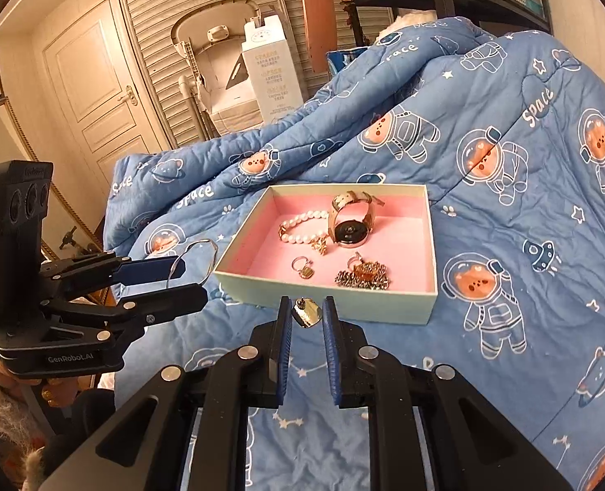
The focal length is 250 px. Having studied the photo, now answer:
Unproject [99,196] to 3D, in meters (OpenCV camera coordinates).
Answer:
(-1.979, -0.461, 1.849)

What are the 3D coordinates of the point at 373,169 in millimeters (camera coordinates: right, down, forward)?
(99, -107, 336)

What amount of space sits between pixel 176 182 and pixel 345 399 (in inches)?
16.22

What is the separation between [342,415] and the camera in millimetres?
161

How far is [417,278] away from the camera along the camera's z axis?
0.763 ft

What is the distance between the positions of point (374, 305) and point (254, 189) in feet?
0.982

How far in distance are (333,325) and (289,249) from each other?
0.210 m

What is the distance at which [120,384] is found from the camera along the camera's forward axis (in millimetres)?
196

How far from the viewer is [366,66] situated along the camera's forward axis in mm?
367

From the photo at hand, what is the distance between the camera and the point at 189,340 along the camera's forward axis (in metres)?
0.233

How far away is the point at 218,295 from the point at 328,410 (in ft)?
0.569

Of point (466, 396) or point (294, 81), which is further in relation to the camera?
point (294, 81)

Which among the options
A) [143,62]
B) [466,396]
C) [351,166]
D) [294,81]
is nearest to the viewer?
[466,396]

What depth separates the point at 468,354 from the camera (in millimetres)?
163

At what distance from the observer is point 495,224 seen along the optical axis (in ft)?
0.817

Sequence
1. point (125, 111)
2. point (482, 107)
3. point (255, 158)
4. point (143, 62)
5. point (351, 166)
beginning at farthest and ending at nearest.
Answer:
1. point (125, 111)
2. point (143, 62)
3. point (255, 158)
4. point (351, 166)
5. point (482, 107)

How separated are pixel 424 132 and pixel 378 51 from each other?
0.235 m

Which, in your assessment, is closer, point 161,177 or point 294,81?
point 161,177

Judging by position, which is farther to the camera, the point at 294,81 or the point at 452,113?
the point at 294,81

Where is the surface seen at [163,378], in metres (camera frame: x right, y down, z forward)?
(-0.044, 0.042, 0.063)

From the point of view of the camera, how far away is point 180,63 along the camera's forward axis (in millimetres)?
1017

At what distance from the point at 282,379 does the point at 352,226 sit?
0.238 metres

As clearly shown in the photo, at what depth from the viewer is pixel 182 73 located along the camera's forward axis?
1.061m
